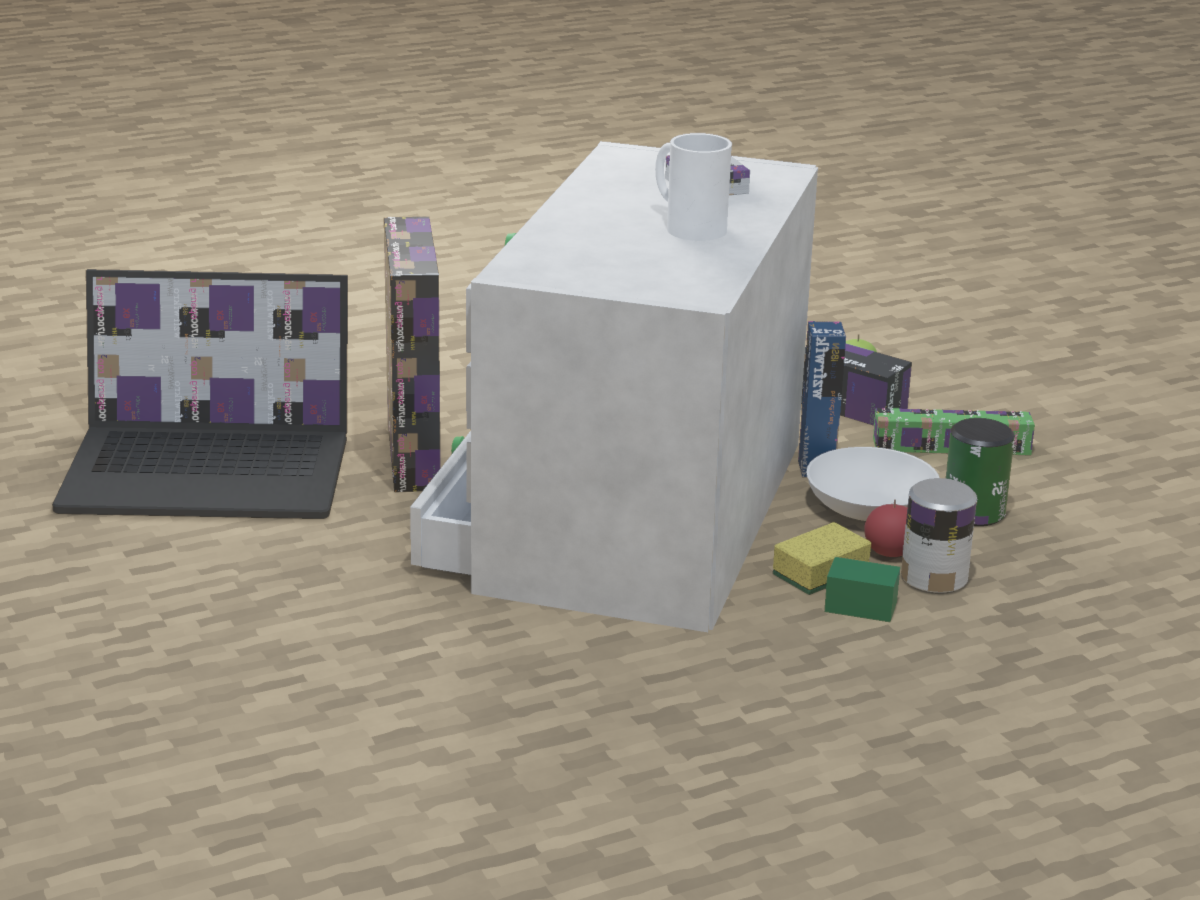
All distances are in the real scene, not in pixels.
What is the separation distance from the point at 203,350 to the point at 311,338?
0.134 m

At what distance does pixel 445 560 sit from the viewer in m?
2.403

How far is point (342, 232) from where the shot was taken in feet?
11.133

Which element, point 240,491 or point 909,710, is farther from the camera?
point 240,491

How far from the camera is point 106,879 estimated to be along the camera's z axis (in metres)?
1.918

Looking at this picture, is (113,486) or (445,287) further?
(445,287)

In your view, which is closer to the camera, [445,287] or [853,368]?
[853,368]

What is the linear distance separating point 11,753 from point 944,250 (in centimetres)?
180.2

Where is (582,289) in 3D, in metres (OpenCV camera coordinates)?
(-0.018, -0.163, 2.219)

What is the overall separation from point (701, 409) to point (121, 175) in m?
1.705

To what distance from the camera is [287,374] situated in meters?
2.706

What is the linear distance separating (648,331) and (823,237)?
4.211 feet

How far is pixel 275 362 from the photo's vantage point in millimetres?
2703

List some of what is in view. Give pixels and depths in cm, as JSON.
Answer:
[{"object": "can", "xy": [982, 464], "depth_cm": 252.0}, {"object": "mug", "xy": [696, 185], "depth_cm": 232.7}]

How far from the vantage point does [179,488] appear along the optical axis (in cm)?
257.1

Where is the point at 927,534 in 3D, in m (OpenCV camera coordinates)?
(0.357, 0.092, 2.381)

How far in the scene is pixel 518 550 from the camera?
7.702 feet

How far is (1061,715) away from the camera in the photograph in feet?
7.203
